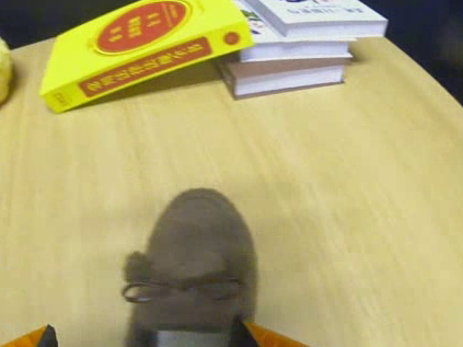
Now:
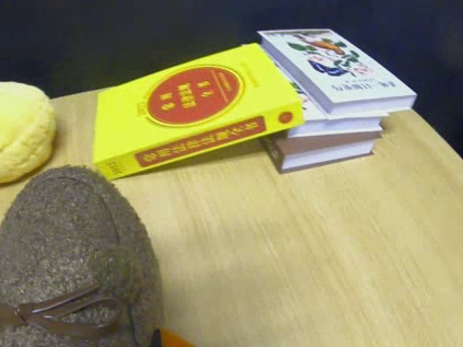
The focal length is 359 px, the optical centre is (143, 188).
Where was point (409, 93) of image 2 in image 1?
[379, 19]
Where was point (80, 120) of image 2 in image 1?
[40, 63]
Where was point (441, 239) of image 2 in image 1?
[423, 172]
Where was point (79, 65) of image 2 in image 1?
[41, 14]
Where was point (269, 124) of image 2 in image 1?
[214, 45]
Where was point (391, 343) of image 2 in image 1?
[357, 286]
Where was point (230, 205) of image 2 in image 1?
[176, 132]
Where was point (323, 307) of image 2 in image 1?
[272, 238]
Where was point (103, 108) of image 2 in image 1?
[57, 47]
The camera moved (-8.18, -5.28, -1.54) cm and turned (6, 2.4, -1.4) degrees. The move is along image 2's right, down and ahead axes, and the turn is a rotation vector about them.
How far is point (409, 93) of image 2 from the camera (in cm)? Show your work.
In image 1: (379, 19)
Lens distortion: too large to triangulate
Depth by eye ≈ 39.1 cm
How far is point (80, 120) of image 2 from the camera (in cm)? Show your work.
In image 1: (40, 63)
Lens distortion: too large to triangulate
Depth by eye ≈ 58.3 cm
